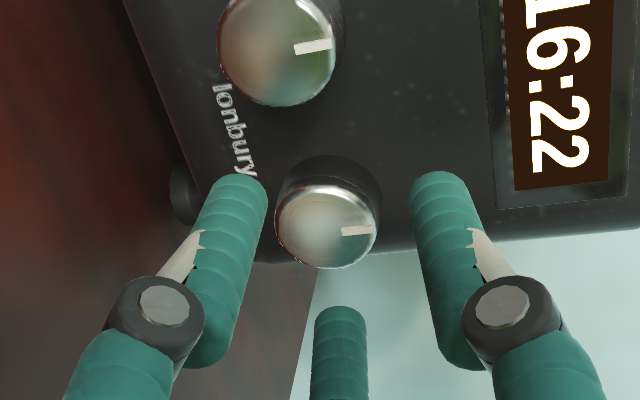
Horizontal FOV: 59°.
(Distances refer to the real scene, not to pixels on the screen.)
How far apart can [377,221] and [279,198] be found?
0.026 meters

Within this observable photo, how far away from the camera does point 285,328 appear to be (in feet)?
0.906

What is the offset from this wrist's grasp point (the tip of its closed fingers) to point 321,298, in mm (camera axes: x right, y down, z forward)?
(-3, 52, 266)

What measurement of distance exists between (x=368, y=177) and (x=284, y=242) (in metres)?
0.027

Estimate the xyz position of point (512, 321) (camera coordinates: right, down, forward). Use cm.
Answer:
(2.7, 1.7, 7.9)

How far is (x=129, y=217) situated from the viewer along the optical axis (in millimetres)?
158

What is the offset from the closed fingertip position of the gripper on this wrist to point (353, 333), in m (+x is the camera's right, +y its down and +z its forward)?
(0.004, 0.017, 0.012)

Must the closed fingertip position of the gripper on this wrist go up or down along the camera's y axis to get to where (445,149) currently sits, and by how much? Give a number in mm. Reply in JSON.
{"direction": "up", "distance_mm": 29}

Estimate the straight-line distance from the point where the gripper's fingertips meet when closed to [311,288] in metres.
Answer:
0.204

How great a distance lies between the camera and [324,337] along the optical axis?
5.54 inches

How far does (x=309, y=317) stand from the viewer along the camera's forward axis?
40.7cm

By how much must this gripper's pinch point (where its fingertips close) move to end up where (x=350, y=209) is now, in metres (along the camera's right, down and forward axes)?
(0.003, -0.014, 0.009)

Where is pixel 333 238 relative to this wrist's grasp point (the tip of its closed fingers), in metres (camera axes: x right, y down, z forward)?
(-0.001, -0.007, 0.014)

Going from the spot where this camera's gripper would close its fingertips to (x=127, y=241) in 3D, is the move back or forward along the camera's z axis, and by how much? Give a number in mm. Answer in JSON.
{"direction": "forward", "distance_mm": 27}

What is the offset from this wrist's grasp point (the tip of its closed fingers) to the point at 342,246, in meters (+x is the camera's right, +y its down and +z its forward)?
(0.002, -0.005, 0.015)

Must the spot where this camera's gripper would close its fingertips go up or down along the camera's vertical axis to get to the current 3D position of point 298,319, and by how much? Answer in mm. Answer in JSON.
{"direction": "down", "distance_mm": 46}

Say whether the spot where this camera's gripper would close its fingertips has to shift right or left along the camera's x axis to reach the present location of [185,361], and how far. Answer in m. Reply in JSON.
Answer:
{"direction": "left", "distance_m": 0.027}

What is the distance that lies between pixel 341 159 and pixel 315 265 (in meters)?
0.029

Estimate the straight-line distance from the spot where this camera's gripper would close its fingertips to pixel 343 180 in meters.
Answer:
0.024

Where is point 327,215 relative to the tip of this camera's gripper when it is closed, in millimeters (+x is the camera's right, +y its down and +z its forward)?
(-2, -13, 11)
